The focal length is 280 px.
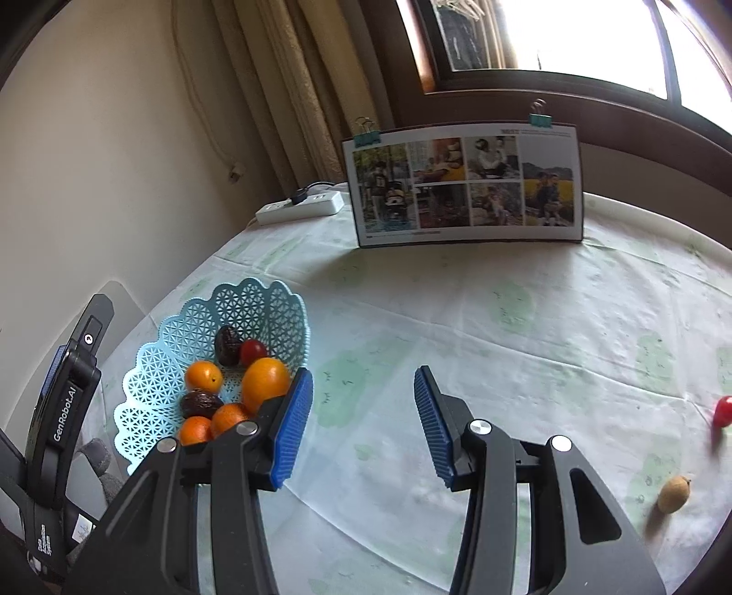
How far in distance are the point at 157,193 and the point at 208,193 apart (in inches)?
6.63

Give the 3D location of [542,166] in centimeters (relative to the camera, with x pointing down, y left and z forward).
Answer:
(-15.5, -20.5, 24.7)

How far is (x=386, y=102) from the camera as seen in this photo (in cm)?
65.7

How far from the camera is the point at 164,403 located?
0.22 meters

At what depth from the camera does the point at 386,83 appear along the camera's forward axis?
616mm

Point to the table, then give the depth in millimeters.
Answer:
[526, 321], 213 millimeters

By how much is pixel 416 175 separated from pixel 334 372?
0.24 metres

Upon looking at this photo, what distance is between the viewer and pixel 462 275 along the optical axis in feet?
0.91

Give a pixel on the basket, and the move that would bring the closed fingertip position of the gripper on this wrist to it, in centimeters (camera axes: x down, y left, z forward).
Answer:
[256, 302], offset (-3.5, 10.9, 14.1)

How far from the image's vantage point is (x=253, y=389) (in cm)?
18.0

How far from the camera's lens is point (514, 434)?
0.491 feet

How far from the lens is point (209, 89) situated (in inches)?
22.51

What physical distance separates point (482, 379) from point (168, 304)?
0.49m

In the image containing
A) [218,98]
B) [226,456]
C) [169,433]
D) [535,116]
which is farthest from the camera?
[218,98]

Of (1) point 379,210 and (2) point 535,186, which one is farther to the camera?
(1) point 379,210

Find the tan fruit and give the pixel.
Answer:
[674,493]

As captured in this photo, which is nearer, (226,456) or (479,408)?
(226,456)

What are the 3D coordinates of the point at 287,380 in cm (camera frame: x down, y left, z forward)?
(5.7, 5.5, 19.3)

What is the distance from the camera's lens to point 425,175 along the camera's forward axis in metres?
0.30

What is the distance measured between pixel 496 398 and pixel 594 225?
0.30 m
